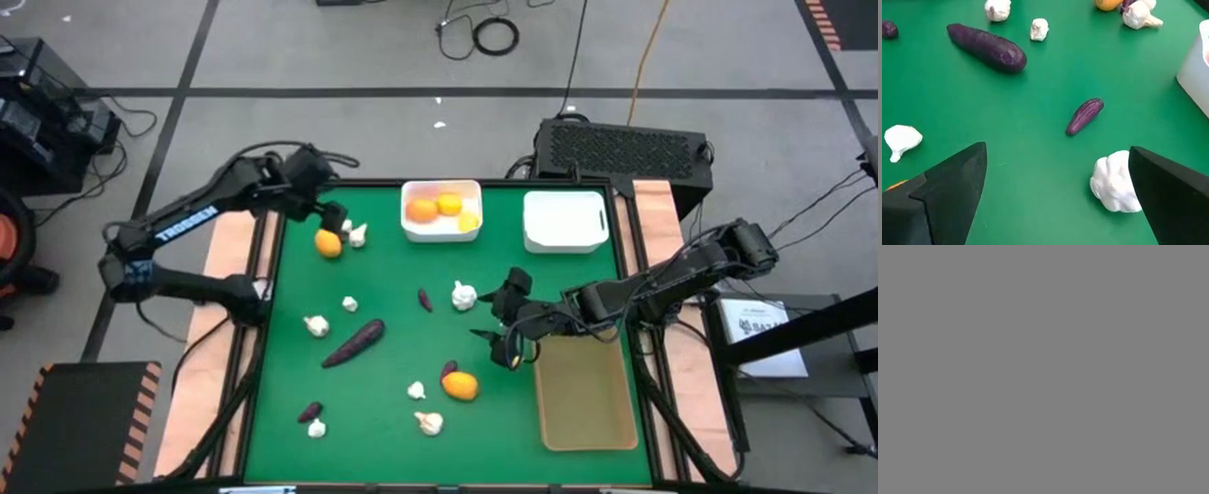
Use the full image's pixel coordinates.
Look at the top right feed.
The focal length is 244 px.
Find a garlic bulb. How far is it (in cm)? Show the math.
Pixel: (1116, 182)
Edge pixels: (1106, 157), (1119, 211)
Span in pixels = √((1119 − 1106)² + (211 − 157)²) = 56 px
Actual span ≈ 5.1 cm
Depth = focal length × actual span ÷ span in pixels = 244 × 5.1 ÷ 56 = 22.2 cm
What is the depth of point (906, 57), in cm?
37.1
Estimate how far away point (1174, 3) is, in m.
0.479
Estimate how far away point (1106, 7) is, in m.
0.441
